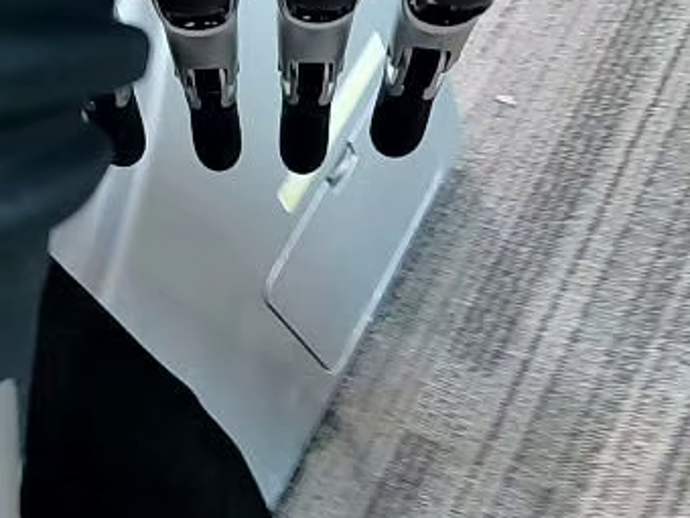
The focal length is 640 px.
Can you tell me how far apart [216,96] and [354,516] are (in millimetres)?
300

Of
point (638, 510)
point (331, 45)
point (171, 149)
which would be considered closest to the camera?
point (331, 45)

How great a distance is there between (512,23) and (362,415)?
313mm

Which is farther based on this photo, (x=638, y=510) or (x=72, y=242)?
(x=638, y=510)

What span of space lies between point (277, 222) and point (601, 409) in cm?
20.8

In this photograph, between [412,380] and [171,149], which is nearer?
[171,149]

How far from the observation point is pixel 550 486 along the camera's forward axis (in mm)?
341

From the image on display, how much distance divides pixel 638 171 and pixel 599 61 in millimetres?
94

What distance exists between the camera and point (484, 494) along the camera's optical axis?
0.35 m

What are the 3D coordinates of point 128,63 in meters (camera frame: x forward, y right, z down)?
(0.059, -0.020, -0.018)

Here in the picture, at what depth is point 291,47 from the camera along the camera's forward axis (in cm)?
13.2

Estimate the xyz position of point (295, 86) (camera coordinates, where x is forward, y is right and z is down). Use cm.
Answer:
(14.5, -1.1, -3.8)

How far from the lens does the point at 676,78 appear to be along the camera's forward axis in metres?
0.43

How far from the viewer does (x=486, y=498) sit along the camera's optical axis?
0.35m

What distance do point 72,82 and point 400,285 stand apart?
1.257 ft

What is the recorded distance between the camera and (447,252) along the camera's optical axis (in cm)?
43.1

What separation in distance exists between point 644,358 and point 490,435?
0.09m

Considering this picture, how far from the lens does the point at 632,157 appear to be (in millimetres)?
417

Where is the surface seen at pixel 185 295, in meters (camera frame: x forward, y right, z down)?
(0.220, -0.056, 0.013)

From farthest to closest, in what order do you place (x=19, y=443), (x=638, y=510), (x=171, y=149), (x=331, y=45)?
(x=638, y=510), (x=171, y=149), (x=331, y=45), (x=19, y=443)

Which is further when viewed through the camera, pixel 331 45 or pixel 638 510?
pixel 638 510

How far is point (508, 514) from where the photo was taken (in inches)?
13.49

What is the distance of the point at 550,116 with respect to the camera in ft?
1.50
